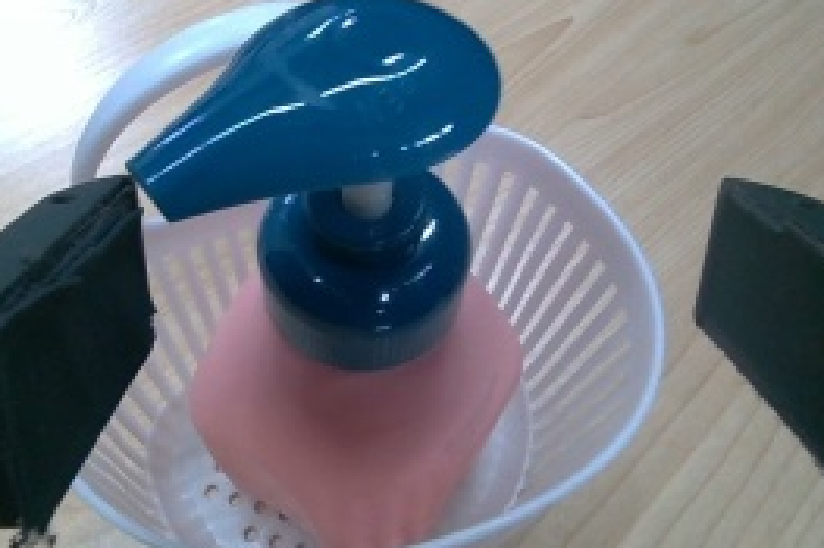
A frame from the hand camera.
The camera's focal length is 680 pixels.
### What's the z-distance of the glossy blue pump seen at (352, 95) from the camera? Give it in centimeters.
The z-distance from the camera to the glossy blue pump seen at (352, 95) is 7.7 cm.

### Which has the lower depth value, the small white slotted basket or the pink pump bottle?
Of the two, the small white slotted basket and the pink pump bottle, the one nearest the camera is the pink pump bottle.

### Can I get the width of the glossy blue pump seen at (352, 95)? Give it in centimeters.
Edge to edge, the glossy blue pump seen at (352, 95) spans 2.0 cm.

